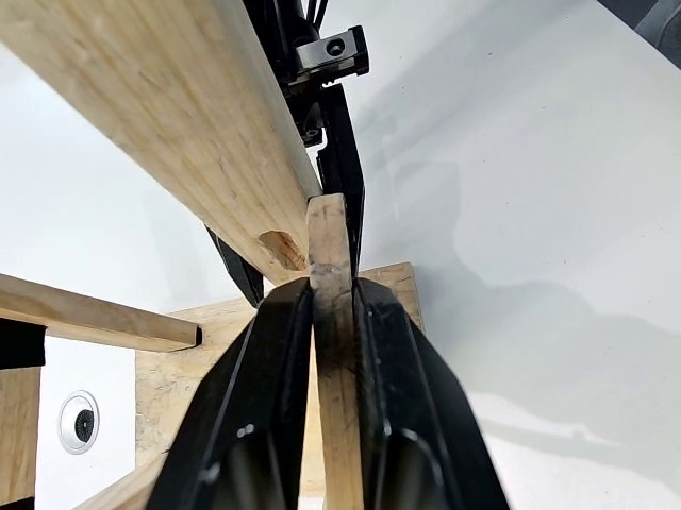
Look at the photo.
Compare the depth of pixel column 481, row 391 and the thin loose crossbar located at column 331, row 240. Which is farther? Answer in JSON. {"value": "pixel column 481, row 391"}
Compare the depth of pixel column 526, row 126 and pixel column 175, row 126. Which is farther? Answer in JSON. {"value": "pixel column 526, row 126"}
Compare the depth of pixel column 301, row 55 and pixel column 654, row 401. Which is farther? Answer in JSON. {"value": "pixel column 654, row 401"}
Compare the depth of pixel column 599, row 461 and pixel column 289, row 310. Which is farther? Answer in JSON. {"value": "pixel column 599, row 461"}
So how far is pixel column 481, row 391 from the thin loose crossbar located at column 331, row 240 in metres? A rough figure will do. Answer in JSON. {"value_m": 0.16}
